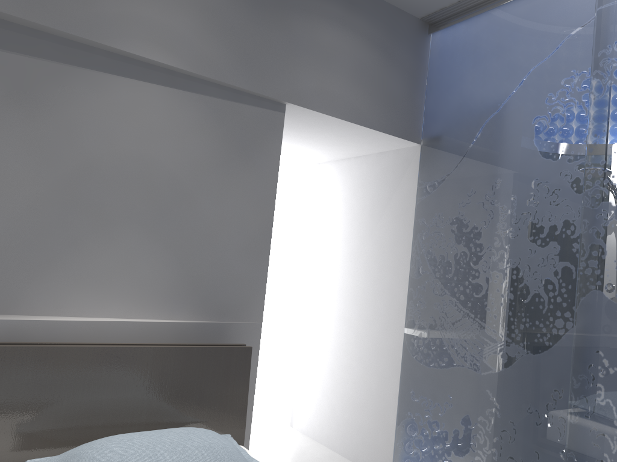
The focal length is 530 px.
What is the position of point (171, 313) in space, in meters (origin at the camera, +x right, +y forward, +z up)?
(-0.61, 2.36, -0.37)

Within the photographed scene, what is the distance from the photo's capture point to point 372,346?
3.36 m

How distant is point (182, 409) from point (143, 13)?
1.64 meters

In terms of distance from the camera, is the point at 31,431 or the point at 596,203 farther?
the point at 596,203

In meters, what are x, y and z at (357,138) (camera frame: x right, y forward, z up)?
(0.30, 3.23, 0.56)

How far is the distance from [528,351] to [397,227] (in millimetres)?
1125

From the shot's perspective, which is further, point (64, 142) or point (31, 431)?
point (64, 142)

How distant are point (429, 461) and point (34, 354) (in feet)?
6.69

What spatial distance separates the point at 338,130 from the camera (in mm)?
3099

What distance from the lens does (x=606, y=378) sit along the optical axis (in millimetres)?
2133

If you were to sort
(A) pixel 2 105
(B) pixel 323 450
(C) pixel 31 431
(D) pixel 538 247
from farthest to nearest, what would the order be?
(B) pixel 323 450 > (D) pixel 538 247 > (A) pixel 2 105 > (C) pixel 31 431

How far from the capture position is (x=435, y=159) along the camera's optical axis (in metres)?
3.08

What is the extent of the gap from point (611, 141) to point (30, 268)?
240cm

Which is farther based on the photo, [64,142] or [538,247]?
[538,247]

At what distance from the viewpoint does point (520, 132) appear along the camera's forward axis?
2632mm

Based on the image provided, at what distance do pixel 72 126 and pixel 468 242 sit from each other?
6.45 ft

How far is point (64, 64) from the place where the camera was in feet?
6.95

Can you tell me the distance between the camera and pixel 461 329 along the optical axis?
2.78 m

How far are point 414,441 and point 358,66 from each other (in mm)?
2093

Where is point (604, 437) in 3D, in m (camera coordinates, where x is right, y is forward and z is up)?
(1.17, 2.11, -0.82)

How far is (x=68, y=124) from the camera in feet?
6.98

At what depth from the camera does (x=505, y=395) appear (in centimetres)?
252

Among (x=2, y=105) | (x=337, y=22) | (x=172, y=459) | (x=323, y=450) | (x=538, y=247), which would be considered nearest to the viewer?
(x=172, y=459)
